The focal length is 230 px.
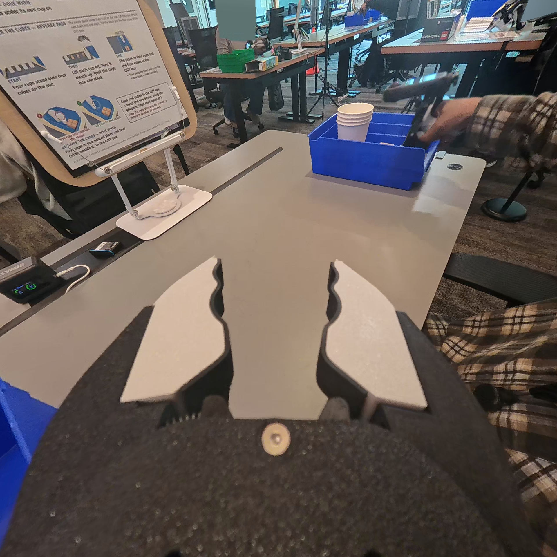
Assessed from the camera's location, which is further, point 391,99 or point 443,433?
point 391,99

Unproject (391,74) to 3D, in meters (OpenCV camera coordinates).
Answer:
(1.834, -3.308, 3.794)

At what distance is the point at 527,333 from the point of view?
0.314 metres

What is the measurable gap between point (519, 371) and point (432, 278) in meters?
0.168

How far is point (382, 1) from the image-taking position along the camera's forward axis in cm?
317.5

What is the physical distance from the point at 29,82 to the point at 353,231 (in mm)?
590

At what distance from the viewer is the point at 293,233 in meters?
0.513

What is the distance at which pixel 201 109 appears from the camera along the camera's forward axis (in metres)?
4.187

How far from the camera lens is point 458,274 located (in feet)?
1.496

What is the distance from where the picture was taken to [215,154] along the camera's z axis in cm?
277.0

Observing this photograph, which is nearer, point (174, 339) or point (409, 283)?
point (174, 339)

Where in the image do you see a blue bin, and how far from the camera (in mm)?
(368, 157), 560 mm

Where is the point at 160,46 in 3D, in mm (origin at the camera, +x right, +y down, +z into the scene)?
(-241, -475, 478)

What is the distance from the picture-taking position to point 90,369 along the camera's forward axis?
6.6 cm

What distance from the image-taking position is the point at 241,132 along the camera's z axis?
8.445 ft

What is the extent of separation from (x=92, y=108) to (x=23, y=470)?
55.0cm

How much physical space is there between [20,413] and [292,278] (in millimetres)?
371
